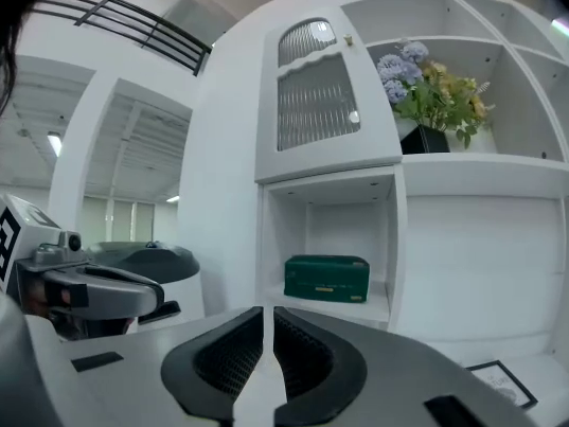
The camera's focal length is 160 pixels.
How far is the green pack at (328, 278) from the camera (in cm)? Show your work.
Real span ≈ 15.8 cm
Edges: (284, 276), (369, 280)
Apparent span = sqrt((369 - 284)^2 + (280 - 276)^2) = 85 px
Distance from the camera = focal length * real span / apparent span = 160 * 15.8 / 85 = 29.7 cm
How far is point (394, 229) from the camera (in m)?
0.256
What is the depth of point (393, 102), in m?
0.227
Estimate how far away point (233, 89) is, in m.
0.873
